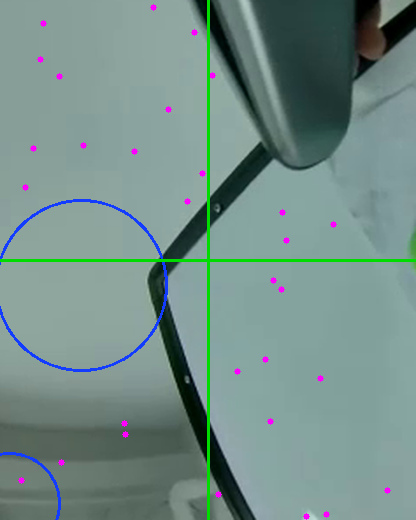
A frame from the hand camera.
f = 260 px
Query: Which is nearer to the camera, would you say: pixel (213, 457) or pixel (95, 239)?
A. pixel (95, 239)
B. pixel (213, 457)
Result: B
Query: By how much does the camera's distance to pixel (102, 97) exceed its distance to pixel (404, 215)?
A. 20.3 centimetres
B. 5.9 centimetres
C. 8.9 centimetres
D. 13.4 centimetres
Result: A
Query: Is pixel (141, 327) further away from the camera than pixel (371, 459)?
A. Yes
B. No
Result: A
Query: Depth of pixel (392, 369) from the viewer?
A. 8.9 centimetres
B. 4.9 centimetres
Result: A
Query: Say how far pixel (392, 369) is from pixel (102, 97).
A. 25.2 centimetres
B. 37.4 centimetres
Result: B
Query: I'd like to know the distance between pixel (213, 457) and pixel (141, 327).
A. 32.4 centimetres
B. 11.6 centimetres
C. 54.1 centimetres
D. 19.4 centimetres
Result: C
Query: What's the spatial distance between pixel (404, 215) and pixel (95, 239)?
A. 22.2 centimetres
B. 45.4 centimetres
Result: B
